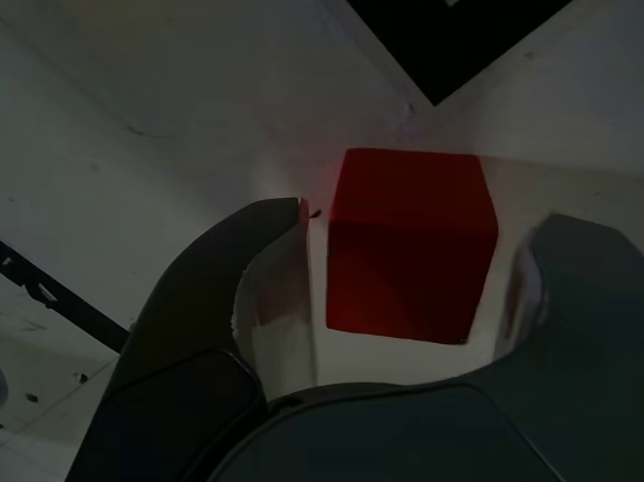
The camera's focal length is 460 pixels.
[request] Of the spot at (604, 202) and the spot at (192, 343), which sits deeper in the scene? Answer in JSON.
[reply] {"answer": "spot at (604, 202)"}
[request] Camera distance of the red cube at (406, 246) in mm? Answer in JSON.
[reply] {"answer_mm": 108}
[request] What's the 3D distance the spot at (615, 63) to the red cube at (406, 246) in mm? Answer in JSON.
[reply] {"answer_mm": 73}
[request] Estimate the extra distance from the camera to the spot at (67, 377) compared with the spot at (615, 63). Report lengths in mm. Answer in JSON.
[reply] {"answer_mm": 126}
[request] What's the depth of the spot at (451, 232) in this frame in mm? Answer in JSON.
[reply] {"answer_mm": 105}
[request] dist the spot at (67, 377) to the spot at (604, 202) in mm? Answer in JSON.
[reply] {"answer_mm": 264}
